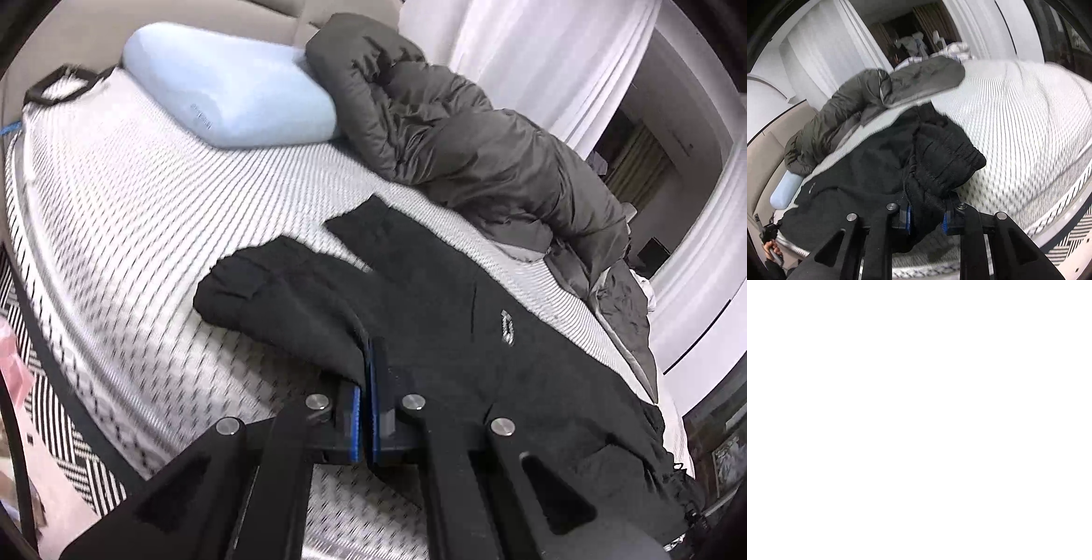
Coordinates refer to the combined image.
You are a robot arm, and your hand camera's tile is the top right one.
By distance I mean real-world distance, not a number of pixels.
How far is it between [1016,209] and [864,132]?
71.9 centimetres

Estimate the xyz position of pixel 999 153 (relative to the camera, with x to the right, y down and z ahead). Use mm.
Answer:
(110, 10, 173)

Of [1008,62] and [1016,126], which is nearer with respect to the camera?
[1016,126]

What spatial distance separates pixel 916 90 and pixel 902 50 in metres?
3.503

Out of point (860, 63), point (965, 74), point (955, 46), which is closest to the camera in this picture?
point (965, 74)

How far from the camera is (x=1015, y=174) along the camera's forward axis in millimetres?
138

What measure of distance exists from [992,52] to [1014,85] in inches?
77.06

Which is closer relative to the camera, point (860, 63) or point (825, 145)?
point (825, 145)

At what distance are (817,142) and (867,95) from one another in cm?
47.4

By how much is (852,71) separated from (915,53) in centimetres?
203.0

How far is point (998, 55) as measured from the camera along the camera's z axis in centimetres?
149.2

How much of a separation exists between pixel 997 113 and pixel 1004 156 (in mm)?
126

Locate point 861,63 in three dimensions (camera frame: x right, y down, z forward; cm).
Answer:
(-117.9, -154.2, 191.7)

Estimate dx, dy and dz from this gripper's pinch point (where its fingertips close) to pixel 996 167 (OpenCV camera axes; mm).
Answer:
(96, -8, 29)

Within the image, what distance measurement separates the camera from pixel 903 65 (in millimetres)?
1106

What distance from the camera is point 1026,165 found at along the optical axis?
0.442 feet

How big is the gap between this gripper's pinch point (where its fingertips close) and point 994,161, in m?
0.106

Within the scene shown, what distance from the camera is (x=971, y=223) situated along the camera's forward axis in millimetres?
64

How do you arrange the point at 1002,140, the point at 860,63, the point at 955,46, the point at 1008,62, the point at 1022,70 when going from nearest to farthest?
1. the point at 1002,140
2. the point at 1022,70
3. the point at 1008,62
4. the point at 955,46
5. the point at 860,63

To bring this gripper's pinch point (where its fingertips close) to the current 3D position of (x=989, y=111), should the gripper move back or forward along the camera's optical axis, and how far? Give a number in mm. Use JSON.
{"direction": "forward", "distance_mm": 141}

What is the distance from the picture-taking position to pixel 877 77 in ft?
2.517

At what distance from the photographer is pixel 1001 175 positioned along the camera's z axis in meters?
0.148

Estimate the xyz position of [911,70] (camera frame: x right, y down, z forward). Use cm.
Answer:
(-9.8, -60.1, 92.6)

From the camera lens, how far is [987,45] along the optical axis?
1459mm

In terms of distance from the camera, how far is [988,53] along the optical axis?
1576mm

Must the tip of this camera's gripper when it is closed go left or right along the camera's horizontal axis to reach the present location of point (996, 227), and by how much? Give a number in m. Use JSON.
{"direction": "right", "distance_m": 0.041}

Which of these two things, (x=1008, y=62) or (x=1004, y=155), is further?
(x=1008, y=62)
